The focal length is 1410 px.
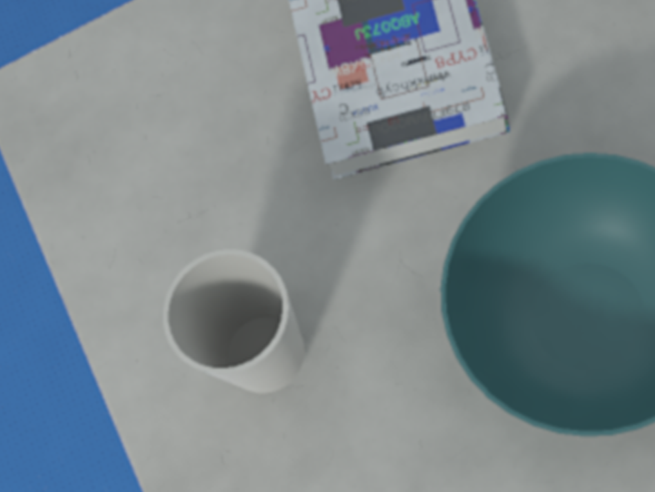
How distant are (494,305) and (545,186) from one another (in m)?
0.082

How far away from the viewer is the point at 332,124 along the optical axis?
935 millimetres

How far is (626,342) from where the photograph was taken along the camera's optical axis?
2.883ft

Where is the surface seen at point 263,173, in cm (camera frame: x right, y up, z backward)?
(-4.3, 4.9, -96.5)

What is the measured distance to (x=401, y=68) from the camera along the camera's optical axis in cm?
93.9

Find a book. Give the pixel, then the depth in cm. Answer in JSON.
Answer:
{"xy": [391, 35], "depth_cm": 94.8}

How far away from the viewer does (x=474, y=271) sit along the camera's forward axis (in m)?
0.882

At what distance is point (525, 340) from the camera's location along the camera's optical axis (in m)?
0.889

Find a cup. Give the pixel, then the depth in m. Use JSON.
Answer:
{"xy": [234, 322], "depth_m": 0.919}

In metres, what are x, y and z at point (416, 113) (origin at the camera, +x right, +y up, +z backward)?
(0.058, 0.087, -0.927)

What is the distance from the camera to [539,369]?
881mm

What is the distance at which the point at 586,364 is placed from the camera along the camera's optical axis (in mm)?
879

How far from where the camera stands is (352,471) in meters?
0.889

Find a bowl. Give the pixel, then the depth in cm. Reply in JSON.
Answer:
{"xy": [590, 295], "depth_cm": 89.2}
